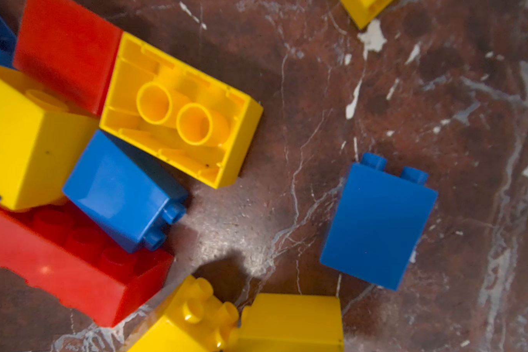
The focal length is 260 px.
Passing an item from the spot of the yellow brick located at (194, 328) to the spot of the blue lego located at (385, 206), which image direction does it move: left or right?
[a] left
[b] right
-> [b] right
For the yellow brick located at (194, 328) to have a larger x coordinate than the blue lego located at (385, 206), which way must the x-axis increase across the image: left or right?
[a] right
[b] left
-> [b] left
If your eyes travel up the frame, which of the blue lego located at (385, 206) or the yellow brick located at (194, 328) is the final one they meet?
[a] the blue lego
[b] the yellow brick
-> [a] the blue lego
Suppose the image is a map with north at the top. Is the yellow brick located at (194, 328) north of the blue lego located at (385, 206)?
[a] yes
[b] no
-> [b] no
